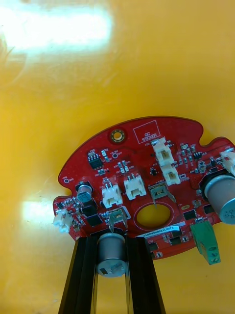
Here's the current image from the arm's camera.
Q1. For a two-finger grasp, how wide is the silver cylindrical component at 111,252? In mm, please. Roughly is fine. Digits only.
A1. 14

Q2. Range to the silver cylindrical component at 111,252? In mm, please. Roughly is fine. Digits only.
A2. 90

